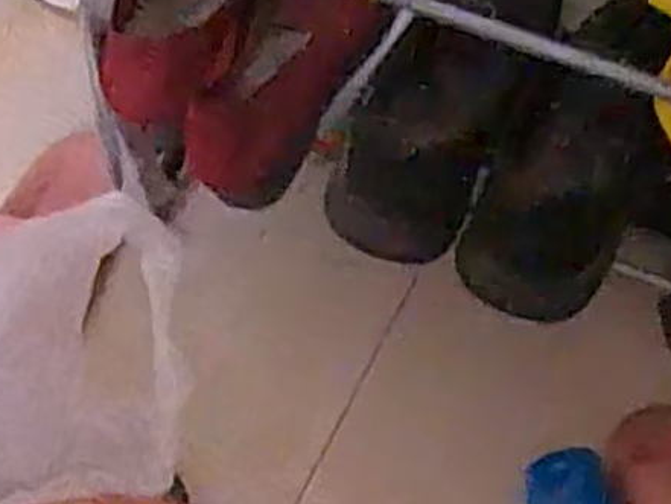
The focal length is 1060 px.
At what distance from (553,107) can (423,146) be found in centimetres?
8.5

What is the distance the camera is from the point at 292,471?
781 millimetres

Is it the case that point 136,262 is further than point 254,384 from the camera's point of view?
No

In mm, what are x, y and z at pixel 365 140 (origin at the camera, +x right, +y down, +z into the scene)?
(20, -73, 698)

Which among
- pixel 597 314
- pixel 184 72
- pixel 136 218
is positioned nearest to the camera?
pixel 136 218

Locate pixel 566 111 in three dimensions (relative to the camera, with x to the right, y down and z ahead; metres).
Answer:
(0.143, -0.087, 0.661)

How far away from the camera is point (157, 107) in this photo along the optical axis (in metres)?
0.704

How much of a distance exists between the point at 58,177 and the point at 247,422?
0.327 metres

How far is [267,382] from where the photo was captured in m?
0.790

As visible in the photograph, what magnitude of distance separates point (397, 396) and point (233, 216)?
0.599ft

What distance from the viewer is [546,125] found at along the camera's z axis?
0.665 m

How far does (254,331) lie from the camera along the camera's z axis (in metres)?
0.791

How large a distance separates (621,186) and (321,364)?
10.49 inches

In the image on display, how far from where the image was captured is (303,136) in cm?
70.9

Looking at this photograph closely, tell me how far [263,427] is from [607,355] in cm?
25.9

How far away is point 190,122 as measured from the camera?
2.291ft

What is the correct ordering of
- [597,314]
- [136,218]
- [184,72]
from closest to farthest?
[136,218] → [184,72] → [597,314]

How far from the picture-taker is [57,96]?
41.10 inches

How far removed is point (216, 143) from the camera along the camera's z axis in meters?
0.699

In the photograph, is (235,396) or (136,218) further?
(235,396)

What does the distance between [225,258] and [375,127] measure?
165 millimetres

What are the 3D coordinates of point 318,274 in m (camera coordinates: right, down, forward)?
(-0.013, 0.017, 0.802)

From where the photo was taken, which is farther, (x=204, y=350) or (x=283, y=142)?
(x=204, y=350)
